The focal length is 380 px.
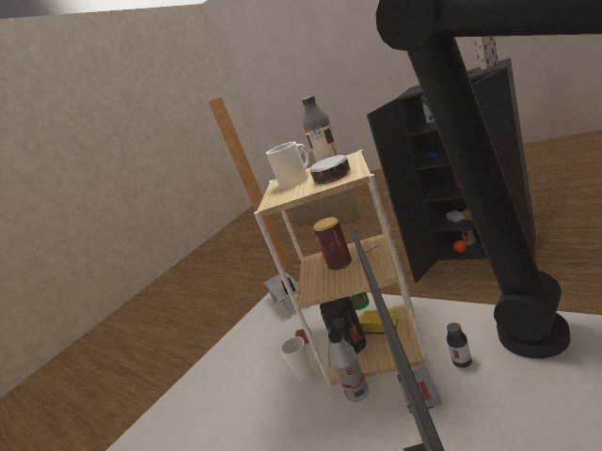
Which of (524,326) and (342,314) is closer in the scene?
(524,326)

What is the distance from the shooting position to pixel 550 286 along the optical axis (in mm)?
834

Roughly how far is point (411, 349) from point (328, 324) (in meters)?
0.22

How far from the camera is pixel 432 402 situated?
0.81 metres

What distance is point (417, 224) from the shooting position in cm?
225.3

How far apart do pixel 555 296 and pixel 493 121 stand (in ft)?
3.87

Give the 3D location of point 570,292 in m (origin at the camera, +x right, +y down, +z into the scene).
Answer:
(1.269, 0.317, 1.798)

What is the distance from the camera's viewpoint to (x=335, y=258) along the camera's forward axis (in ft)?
3.09

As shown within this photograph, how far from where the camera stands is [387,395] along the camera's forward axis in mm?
885

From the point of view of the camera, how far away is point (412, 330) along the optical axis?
1.03 meters

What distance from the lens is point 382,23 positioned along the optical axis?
2.273ft

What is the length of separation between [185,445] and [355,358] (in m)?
0.49

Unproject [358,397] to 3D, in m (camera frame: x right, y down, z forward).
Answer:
(0.135, 0.403, 0.891)

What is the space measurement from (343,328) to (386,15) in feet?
2.32

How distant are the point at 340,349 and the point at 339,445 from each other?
195 mm

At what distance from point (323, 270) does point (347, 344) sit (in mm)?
202

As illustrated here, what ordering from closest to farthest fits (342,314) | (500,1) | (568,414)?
(500,1) → (568,414) → (342,314)

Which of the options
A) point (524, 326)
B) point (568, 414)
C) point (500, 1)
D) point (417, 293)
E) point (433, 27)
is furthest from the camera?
point (417, 293)

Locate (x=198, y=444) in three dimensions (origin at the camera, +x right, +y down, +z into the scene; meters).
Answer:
(-0.255, 0.545, 0.947)

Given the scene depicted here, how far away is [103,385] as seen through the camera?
246.3 centimetres

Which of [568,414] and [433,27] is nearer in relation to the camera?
[433,27]

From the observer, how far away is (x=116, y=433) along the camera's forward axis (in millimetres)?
2013

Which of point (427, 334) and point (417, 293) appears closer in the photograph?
point (427, 334)
